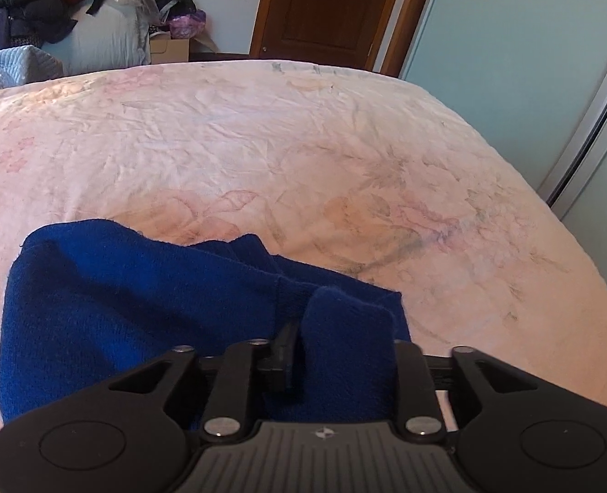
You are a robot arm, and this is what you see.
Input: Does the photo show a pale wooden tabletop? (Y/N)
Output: N
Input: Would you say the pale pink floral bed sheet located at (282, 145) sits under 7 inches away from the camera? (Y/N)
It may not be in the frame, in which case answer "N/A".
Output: N
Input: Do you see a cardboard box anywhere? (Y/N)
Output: Y
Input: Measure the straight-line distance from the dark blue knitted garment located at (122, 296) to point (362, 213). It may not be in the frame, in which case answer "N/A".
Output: 8.1 inches
